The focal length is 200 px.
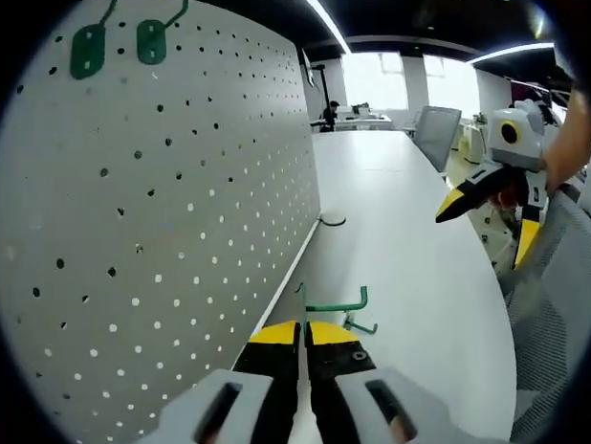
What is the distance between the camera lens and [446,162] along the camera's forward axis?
762mm

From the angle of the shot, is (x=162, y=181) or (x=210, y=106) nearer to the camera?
(x=162, y=181)

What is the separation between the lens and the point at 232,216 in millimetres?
184

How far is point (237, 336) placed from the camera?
0.191 meters

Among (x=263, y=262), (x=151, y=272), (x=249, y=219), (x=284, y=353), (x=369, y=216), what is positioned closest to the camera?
(x=284, y=353)

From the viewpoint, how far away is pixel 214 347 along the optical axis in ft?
0.517

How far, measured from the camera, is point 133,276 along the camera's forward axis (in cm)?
9.2

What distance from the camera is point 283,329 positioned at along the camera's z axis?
0.095 meters

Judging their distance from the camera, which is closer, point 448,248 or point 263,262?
point 263,262

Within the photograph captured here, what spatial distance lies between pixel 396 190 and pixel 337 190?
169 mm

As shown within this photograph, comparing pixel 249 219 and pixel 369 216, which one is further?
pixel 369 216

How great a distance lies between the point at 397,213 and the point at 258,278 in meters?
0.332

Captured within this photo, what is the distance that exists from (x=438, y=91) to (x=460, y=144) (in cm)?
175.1

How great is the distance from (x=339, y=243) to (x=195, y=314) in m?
0.274

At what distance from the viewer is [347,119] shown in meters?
3.363

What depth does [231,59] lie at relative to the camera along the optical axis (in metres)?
0.147

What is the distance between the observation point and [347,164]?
77.1cm

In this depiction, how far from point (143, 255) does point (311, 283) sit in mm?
234

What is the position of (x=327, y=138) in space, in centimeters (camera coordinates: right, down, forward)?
(24.2, -63.9, 143.8)

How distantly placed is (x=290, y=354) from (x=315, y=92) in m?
5.349

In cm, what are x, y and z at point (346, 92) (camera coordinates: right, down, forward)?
(132.8, -342.6, 442.1)

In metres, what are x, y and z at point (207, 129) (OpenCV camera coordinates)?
(-0.072, -0.076, 0.143)

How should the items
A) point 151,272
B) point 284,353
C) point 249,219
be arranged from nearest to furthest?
point 284,353 < point 151,272 < point 249,219
